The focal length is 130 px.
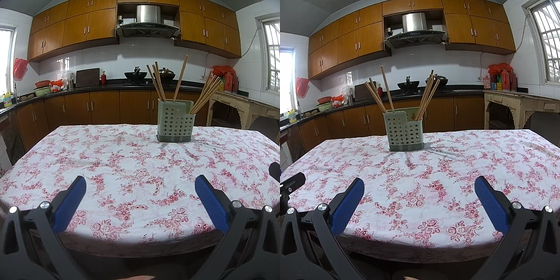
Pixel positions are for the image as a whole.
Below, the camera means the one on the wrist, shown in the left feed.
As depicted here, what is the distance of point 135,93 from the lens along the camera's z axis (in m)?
1.54

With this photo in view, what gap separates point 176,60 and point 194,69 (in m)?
0.35

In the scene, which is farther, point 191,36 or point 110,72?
point 110,72

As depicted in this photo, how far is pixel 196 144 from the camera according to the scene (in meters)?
0.46

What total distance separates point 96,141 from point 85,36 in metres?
1.82

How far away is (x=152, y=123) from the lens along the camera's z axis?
67.77 inches

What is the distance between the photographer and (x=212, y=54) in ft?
5.75

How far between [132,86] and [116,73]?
0.68m

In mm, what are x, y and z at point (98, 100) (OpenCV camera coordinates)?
(-523, -496, 1563)

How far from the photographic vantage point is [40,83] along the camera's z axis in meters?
1.61

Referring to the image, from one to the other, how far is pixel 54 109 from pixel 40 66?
1274 mm

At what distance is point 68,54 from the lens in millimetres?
1730

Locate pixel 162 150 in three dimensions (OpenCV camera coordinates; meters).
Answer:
(0.071, 0.035, 0.416)

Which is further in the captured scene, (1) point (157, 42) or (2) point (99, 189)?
(1) point (157, 42)

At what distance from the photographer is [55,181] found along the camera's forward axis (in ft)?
0.87

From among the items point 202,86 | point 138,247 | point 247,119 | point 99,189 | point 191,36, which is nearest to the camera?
point 138,247

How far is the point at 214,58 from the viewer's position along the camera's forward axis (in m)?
1.78
